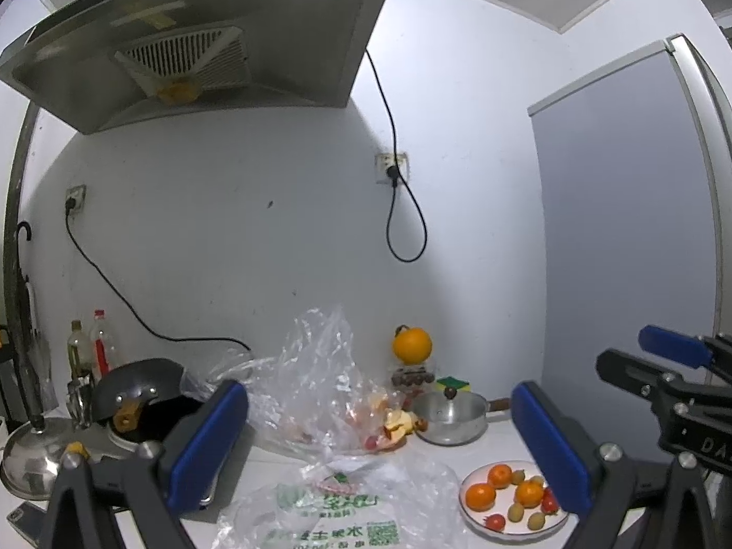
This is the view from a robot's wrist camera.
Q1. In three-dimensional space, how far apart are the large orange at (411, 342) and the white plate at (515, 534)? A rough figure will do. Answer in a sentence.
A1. My estimate is 509 millimetres.

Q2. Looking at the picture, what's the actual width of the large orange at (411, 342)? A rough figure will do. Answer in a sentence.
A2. My estimate is 96 millimetres.

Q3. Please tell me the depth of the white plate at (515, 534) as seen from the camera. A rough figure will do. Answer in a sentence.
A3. It's about 280 millimetres away.

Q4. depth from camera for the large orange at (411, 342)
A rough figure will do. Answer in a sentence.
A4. It's about 747 millimetres away.

